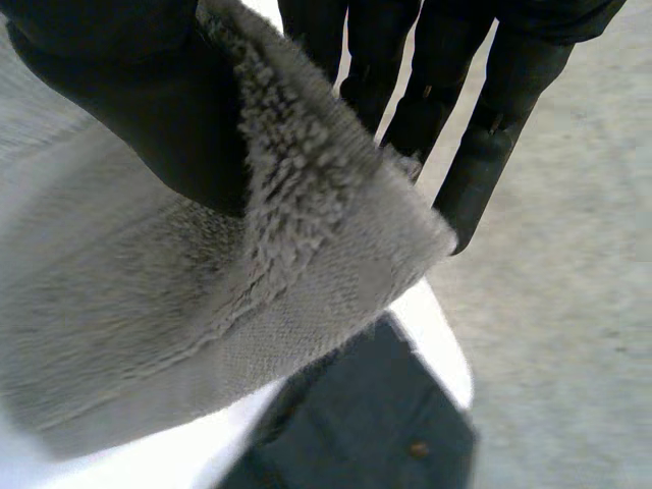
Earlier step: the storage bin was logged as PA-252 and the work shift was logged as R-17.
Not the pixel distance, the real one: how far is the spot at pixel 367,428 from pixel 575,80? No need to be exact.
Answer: Around 47 cm, point to point.
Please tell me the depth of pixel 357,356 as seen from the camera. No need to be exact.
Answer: Looks like 35 cm.
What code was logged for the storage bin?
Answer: The storage bin was logged as PA-252.
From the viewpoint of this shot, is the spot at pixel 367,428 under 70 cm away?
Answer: yes
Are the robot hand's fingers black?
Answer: Yes, they are black.
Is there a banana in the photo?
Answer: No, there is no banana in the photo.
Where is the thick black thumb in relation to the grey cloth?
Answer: Pressed against the cloth
